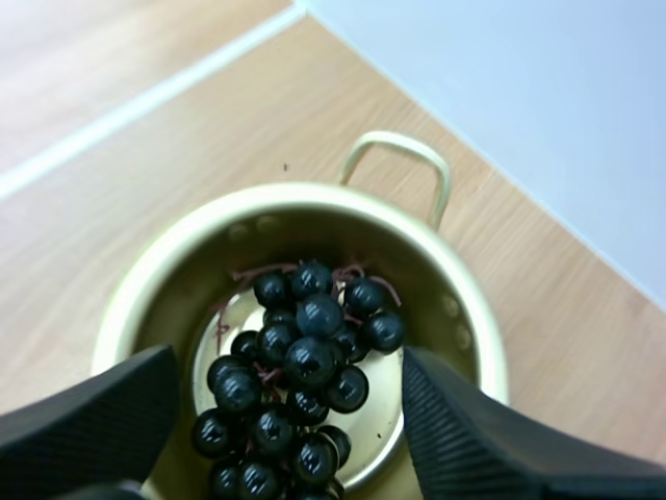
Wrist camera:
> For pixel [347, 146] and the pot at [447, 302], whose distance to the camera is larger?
Pixel [347, 146].
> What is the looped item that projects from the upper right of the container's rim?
A metal handle
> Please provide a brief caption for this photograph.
Dark grapes in a metal pot
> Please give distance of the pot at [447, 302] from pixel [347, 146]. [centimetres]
15 centimetres.
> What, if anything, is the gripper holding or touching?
The gripper's fingers are open on either side of the bunch of dark grapes, and it does not appear to be holding anything.
